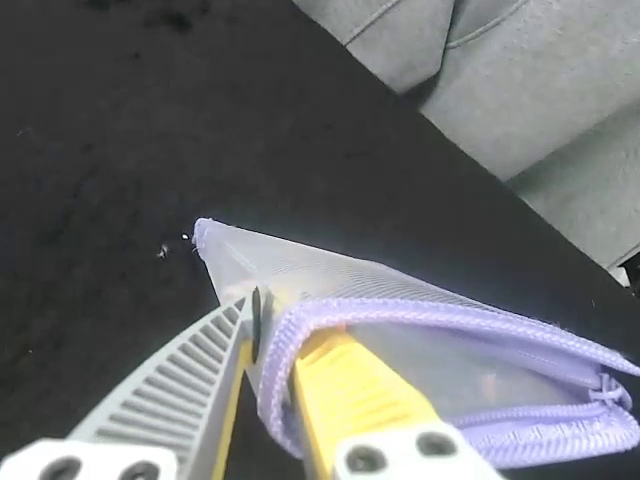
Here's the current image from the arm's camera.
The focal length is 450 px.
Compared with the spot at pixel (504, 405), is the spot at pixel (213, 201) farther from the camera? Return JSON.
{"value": true}
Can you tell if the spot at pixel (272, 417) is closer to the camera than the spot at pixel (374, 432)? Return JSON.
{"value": false}
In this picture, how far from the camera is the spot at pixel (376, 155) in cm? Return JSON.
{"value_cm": 38.7}
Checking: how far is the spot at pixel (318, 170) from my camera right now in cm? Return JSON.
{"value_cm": 36.3}
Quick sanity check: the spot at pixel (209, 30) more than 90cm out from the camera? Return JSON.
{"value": false}
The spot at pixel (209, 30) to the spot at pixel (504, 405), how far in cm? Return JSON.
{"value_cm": 36.6}
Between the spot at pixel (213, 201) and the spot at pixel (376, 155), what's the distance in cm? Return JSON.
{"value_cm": 14.8}
